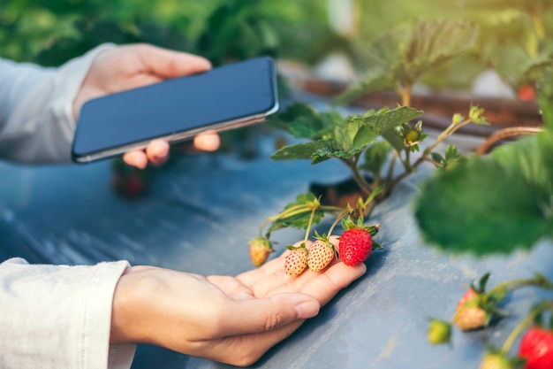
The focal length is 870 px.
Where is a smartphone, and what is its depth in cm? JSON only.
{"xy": [176, 110], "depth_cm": 63.5}
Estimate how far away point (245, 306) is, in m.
0.47
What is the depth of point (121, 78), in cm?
71.5
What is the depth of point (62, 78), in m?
0.72
